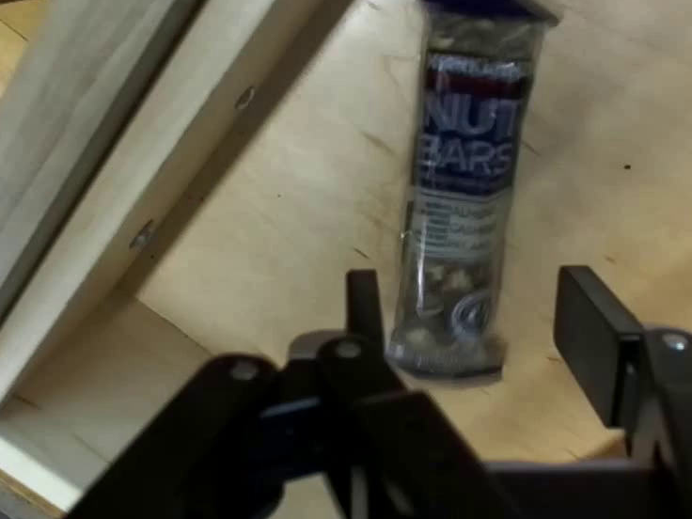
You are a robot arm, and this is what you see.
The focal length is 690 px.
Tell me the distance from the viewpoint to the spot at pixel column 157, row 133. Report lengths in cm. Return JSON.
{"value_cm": 15.4}

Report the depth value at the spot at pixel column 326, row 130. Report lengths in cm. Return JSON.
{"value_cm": 25.4}

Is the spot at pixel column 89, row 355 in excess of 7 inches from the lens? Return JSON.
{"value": true}

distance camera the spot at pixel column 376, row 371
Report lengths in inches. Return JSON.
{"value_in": 4.7}

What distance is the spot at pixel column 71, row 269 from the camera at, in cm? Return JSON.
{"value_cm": 17.8}

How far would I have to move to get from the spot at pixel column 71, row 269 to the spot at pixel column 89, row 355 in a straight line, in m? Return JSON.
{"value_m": 0.106}

